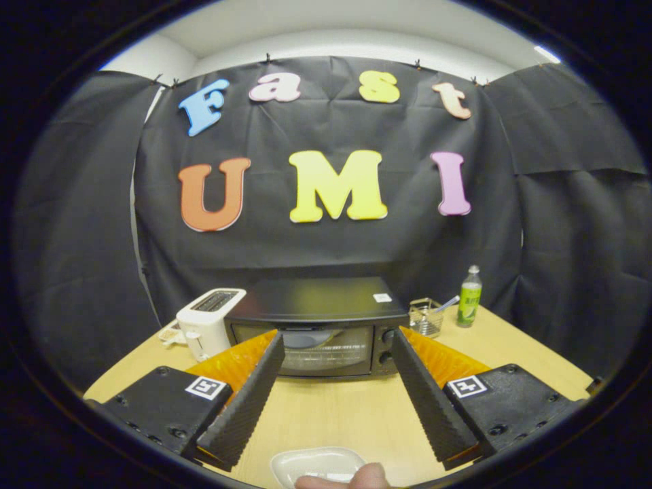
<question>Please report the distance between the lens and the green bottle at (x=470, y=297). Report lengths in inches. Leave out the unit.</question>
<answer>18.7</answer>
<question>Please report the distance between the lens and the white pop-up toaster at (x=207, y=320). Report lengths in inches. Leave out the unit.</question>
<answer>14.5</answer>
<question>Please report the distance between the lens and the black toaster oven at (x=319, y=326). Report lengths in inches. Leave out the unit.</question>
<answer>12.7</answer>
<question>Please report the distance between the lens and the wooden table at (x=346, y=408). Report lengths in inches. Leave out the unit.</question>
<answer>11.1</answer>
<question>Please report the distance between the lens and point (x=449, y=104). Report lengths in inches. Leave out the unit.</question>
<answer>29.5</answer>
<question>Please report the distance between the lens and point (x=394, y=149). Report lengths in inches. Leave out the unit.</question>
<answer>30.5</answer>
